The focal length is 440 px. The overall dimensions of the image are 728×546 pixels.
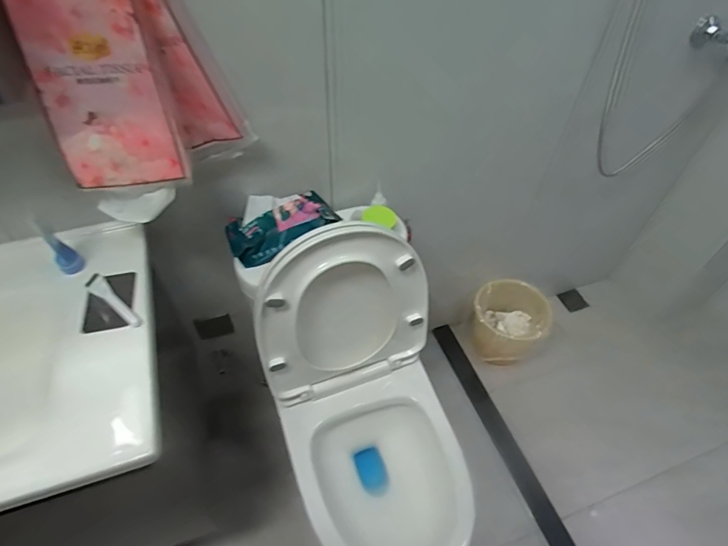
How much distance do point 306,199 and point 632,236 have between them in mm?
1335

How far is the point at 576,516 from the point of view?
4.246 feet

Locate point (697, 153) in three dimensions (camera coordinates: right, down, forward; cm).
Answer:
(104.8, -37.7, 138.5)

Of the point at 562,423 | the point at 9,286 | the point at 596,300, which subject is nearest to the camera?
the point at 9,286

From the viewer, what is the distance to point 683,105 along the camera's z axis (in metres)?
1.143

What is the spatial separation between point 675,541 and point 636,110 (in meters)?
1.222

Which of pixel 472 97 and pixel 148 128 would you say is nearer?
pixel 148 128

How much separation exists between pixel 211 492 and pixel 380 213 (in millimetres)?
968

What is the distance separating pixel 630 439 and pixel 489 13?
1341mm

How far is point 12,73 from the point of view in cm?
63.6

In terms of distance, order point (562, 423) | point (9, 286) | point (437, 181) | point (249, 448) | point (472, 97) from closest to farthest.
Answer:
point (9, 286) → point (472, 97) → point (437, 181) → point (249, 448) → point (562, 423)

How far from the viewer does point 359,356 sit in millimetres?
1011

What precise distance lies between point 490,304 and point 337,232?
3.252ft

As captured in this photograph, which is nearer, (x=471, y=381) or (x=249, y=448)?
(x=249, y=448)

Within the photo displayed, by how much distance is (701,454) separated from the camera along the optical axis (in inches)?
55.33

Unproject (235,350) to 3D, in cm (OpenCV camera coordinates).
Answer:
(-37.0, 22.3, 127.4)

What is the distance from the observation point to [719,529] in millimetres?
1286

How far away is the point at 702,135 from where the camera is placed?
1352 mm

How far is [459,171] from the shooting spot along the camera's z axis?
43.47 inches

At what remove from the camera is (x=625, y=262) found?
1.685 m

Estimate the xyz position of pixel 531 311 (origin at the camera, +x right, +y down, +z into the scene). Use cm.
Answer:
(60.4, 13.9, 158.5)

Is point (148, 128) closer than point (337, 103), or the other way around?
point (148, 128)

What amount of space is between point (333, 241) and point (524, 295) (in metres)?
1.026
